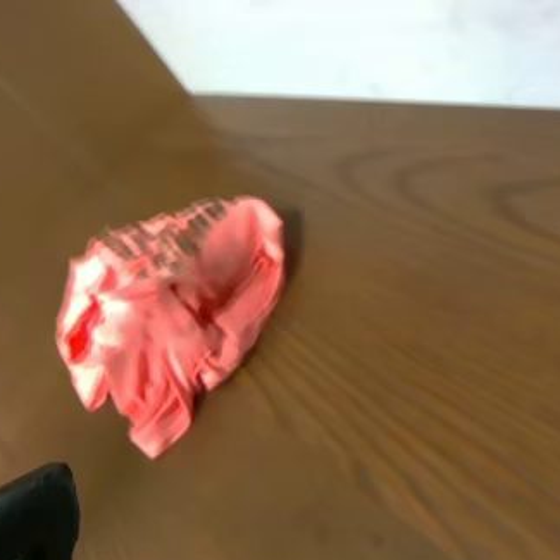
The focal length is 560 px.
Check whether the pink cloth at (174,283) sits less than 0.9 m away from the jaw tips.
yes
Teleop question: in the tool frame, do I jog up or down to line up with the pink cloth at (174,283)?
down
